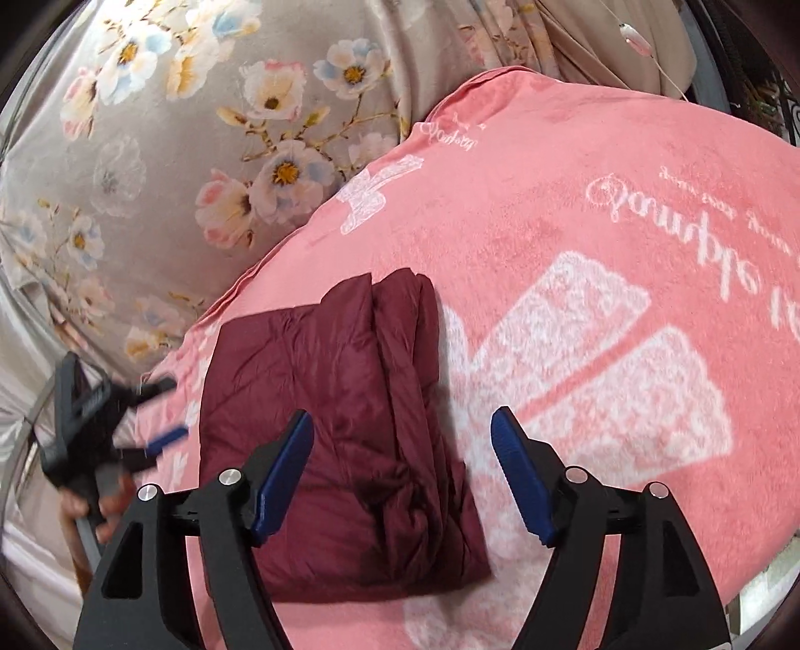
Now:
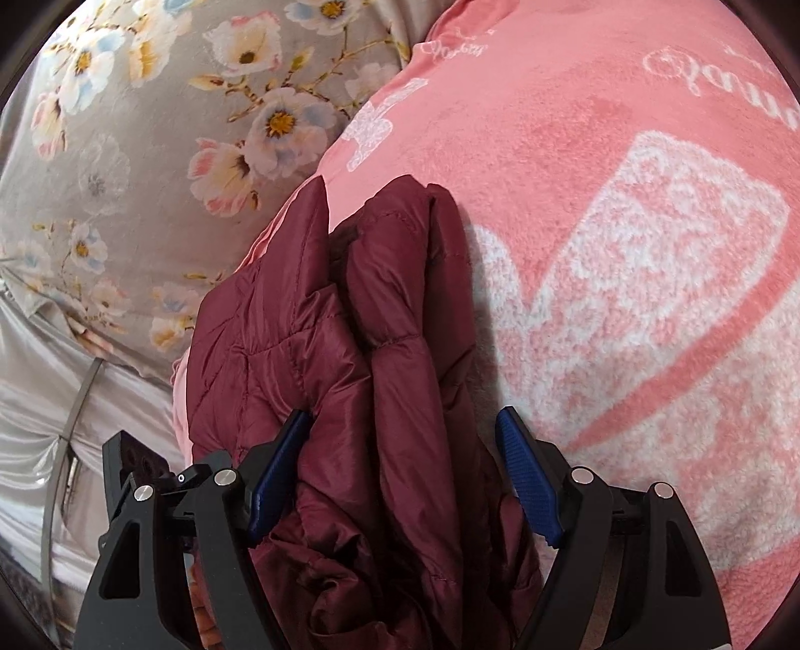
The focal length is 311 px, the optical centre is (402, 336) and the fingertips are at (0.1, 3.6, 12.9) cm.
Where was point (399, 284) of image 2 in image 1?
[400, 340]
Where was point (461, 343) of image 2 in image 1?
[431, 375]
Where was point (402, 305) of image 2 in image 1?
[405, 350]
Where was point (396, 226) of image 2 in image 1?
[402, 305]
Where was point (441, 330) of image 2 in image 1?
[421, 367]
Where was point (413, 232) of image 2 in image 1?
[410, 309]
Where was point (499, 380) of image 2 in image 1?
[450, 400]
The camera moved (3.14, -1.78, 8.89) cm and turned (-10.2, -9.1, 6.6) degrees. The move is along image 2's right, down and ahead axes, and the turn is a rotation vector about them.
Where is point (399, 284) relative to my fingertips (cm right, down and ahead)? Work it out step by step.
In image 1: (400, 340)
Lens distortion: small
Without the rotation = (400, 340) rotated by (10.2, 9.1, -6.6) degrees = (447, 281)
Shift in x = 447 - 399 = 48 px
Pixels from centre = 447 - 402 = 45 px
Depth = (focal length * move right - pixels from centre * move ahead) / shift = (311 * 3.14 - 45 * 8.89) / 48 = (976.54 - 400.05) / 48 = 576.49 / 48 = 12.0 cm
Right of the camera = (x - centre x) * depth / focal length = (399 - 402) * 12.0 / 311 = -0.1 cm
Down from the camera = (y - centre y) * depth / focal length = (284 - 336) * 12.0 / 311 = -2.0 cm
Offset = (right, down, depth) - fingertips = (-0.1, -2.0, 12.0) - (0.1, 3.6, 12.9) = (-0.2, -5.6, -0.9) cm
Between the fingers? no
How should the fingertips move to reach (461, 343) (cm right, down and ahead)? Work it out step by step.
In image 1: (431, 375)
Lens distortion: small
Without the rotation = (431, 375) rotated by (10.2, 9.1, -6.6) degrees = (483, 313)
Shift in y = 313 - 343 = -30 px
Pixels from centre = 313 - 336 = -23 px
Depth = (focal length * move down - pixels from centre * move ahead) / shift = (311 * (-1.78) - (-23) * 8.89) / (-30) = (-553.58 - (-204.47)) / (-30) = -349.11 / (-30) = 11.6 cm
Right of the camera = (x - centre x) * depth / focal length = (461 - 402) * 11.6 / 311 = 2.2 cm
Down from the camera = (y - centre y) * depth / focal length = (343 - 336) * 11.6 / 311 = 0.3 cm
Offset = (right, down, depth) - fingertips = (2.2, 0.3, 11.6) - (0.1, 3.6, 12.9) = (2.1, -3.3, -1.3) cm
Between the fingers? no
